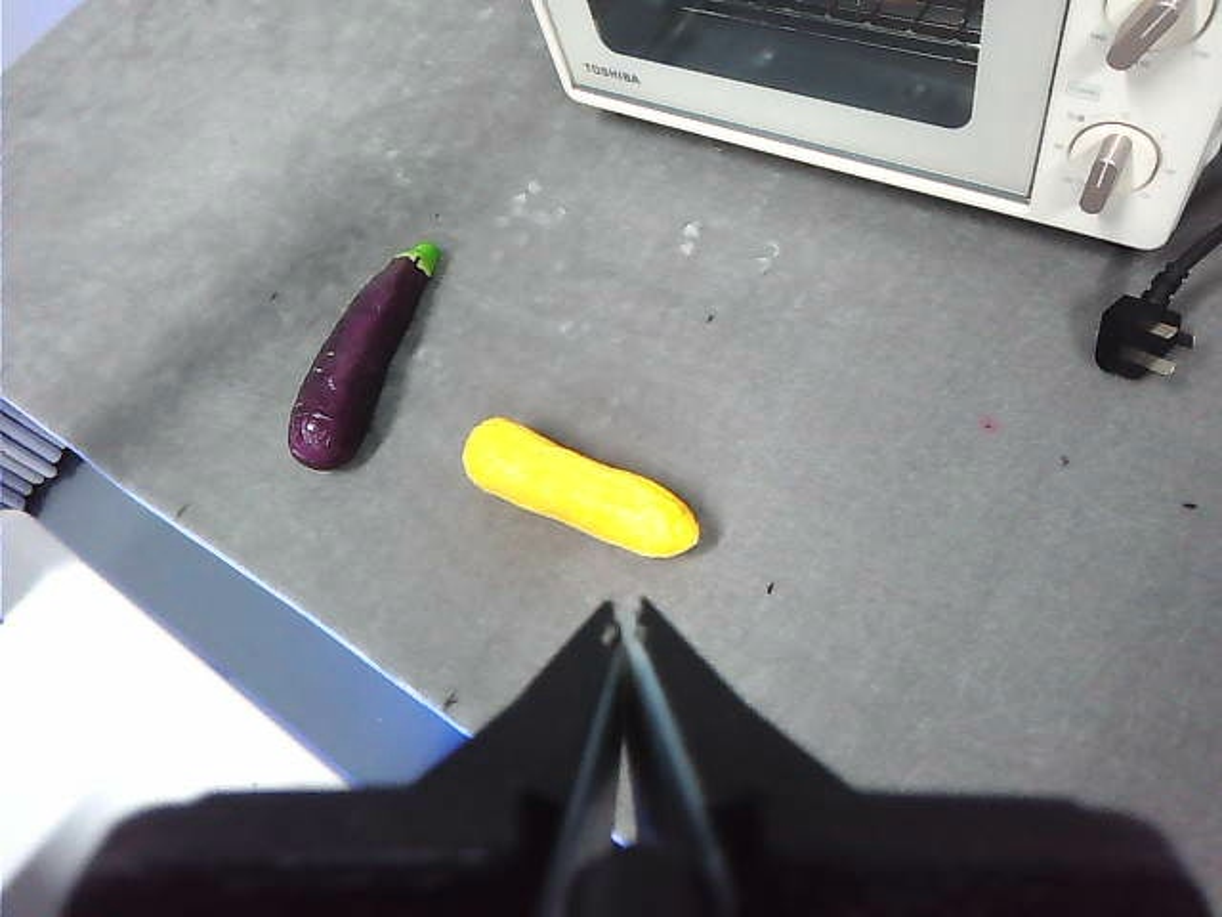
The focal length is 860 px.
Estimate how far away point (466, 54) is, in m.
0.642
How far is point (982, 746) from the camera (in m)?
0.350
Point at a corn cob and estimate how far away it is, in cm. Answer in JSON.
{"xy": [579, 490], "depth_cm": 41.2}
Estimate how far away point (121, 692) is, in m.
0.457
